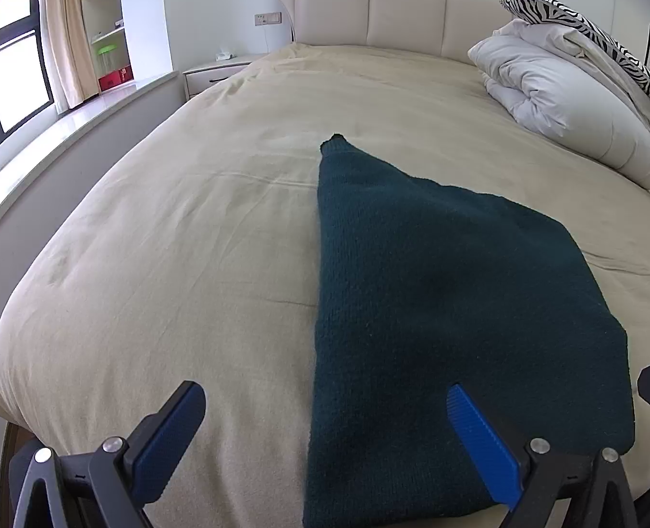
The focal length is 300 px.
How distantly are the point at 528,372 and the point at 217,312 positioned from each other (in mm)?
195

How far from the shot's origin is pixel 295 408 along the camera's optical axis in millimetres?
141

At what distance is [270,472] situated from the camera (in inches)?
4.58

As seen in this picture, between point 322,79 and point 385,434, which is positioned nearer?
point 385,434

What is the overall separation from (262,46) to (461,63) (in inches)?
50.38

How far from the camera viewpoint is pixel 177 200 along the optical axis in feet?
0.881

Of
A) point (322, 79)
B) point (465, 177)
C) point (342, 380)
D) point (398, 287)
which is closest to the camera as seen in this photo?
point (342, 380)

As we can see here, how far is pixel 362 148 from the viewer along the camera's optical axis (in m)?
0.348

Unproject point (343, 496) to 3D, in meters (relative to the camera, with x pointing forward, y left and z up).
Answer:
(0.093, -0.008, -0.096)

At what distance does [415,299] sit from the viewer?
0.487 feet

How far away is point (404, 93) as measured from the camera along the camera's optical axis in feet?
1.890

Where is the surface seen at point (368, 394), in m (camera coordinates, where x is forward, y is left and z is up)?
(0.120, -0.019, -0.058)

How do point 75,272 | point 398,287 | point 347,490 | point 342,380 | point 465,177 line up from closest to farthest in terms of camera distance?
point 347,490, point 342,380, point 398,287, point 75,272, point 465,177

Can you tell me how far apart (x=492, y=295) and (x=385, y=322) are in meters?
0.079

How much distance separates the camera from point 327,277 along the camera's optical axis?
15.5cm

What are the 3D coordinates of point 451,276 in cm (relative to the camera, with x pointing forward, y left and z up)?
(16.4, -7.6, -0.6)

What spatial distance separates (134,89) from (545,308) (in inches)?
71.19

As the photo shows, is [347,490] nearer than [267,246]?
Yes

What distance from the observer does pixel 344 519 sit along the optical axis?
0.086m

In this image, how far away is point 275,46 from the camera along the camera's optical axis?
1.575 meters

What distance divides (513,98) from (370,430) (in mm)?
939

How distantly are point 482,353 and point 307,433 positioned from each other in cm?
10.2
